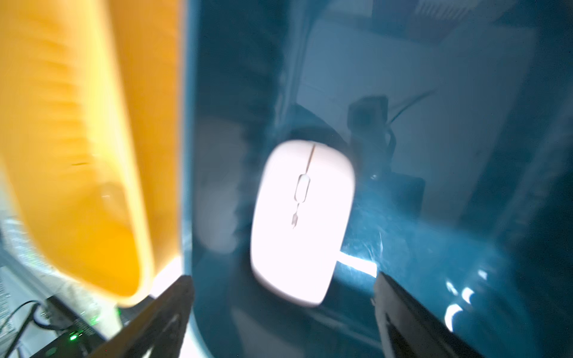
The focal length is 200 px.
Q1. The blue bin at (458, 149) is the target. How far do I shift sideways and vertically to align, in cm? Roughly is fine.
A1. Move the gripper 9 centimeters right and 5 centimeters up.

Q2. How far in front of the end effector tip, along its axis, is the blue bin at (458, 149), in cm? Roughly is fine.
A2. Looks like 4 centimeters.

